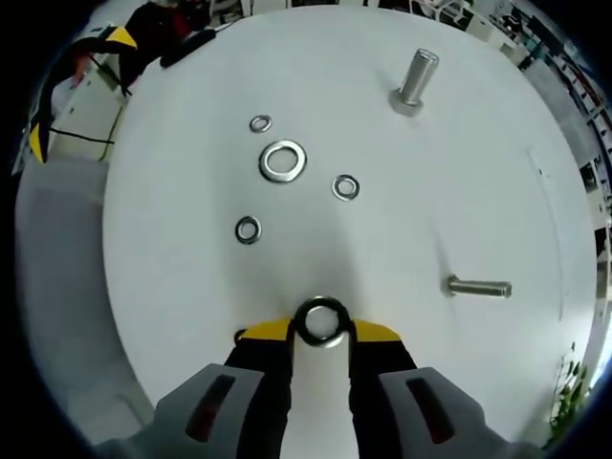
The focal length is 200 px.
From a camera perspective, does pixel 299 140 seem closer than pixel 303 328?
No

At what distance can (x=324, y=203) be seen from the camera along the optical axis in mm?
137

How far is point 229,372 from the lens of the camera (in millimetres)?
54

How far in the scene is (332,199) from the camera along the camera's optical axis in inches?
5.41

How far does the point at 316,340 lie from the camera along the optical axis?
0.395ft

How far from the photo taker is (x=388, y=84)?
0.522ft

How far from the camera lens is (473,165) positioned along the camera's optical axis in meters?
0.144

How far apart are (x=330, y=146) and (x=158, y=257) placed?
166 mm

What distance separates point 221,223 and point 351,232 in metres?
0.092

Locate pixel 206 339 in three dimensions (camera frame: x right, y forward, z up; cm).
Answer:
(-8.0, 12.1, -7.9)

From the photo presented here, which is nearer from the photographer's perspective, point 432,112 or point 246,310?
point 246,310

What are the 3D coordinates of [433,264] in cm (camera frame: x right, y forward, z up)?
(8.8, 12.9, -2.2)

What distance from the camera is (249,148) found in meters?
0.145

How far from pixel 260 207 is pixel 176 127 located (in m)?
0.140

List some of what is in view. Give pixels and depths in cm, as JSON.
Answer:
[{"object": "large upright bolt", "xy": [413, 78], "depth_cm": 11.2}, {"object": "small upright bolt", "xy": [478, 285], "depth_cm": 9.1}]

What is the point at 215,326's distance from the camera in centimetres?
12.3

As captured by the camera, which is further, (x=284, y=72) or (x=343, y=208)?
(x=284, y=72)

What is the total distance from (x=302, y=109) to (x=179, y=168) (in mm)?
120
